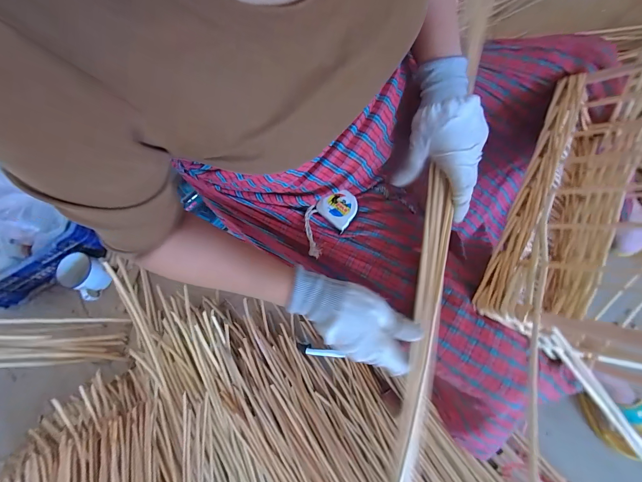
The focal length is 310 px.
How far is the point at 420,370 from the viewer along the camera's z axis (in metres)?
0.35

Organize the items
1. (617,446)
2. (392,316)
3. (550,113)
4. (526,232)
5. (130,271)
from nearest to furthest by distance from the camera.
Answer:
(392,316)
(526,232)
(550,113)
(617,446)
(130,271)

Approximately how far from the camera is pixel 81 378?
2.428ft

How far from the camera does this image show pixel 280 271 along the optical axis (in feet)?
1.13

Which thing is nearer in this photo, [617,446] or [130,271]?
[617,446]

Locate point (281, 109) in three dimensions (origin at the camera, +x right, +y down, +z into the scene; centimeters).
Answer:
(-3.0, -10.0, 23.3)

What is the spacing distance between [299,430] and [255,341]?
20.7cm

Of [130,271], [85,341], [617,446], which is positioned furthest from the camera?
[130,271]

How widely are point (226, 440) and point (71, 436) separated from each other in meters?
0.29

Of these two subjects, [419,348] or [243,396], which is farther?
[243,396]

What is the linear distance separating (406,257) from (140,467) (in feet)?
2.11

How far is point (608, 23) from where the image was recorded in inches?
39.71

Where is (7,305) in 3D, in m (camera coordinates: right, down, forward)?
(-0.844, 0.174, 0.825)

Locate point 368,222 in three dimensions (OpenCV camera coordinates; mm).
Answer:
(67, -27, 440)

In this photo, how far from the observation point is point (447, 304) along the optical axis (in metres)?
0.39

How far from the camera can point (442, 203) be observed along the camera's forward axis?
407 mm

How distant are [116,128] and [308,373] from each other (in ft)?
2.10

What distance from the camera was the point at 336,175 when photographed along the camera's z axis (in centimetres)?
39.8

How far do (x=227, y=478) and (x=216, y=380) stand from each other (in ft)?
0.61

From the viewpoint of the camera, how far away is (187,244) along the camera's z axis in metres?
0.34

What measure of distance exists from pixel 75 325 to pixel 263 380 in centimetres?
50.3

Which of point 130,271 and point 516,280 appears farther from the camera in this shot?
point 130,271

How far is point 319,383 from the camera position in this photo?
69.5 centimetres
